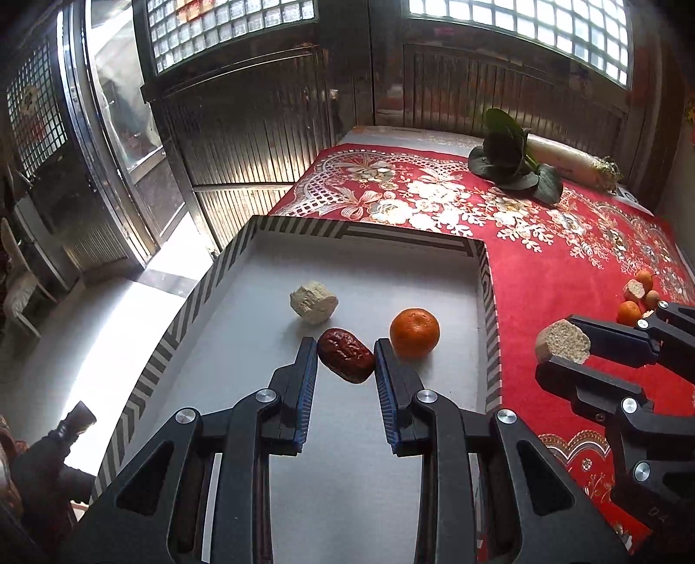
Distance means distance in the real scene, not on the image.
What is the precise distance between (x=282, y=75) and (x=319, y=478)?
0.795m

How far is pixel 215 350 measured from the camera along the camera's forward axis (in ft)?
0.628

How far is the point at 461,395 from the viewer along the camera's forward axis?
0.156 m

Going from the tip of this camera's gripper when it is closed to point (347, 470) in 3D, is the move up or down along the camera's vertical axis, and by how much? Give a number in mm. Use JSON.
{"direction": "down", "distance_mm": 76}

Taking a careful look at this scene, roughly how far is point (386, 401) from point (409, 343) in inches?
3.25

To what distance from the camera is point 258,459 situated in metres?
0.054

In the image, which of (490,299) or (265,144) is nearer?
(490,299)

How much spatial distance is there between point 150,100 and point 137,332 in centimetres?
115.4

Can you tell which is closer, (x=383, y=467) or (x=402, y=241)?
(x=383, y=467)

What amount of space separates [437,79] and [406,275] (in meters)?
0.551

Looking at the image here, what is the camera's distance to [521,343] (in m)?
0.177

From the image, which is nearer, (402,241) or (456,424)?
(456,424)

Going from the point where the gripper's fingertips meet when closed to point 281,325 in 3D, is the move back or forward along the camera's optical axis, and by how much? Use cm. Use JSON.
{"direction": "forward", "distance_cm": 7.5}

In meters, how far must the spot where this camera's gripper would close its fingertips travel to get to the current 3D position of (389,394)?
0.050

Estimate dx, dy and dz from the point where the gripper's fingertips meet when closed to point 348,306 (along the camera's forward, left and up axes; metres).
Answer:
(0.083, -0.004, 0.016)

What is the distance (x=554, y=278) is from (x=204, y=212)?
3.921ft

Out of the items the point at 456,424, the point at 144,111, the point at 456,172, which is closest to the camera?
the point at 456,424

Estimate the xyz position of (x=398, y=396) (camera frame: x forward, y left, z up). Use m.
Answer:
(0.080, -0.017, -0.037)

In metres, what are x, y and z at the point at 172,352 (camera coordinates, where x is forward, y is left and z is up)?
(0.168, 0.130, -0.052)

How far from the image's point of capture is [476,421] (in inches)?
2.71

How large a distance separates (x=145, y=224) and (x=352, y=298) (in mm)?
1927

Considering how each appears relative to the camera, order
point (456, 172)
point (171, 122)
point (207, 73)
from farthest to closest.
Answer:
point (171, 122)
point (207, 73)
point (456, 172)

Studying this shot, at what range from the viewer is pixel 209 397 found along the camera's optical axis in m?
0.164

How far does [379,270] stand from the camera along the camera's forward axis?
0.235 m

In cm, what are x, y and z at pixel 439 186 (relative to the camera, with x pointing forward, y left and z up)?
(33.8, -13.2, 13.4)

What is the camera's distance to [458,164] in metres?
0.390

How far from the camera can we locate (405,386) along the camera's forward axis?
85 millimetres
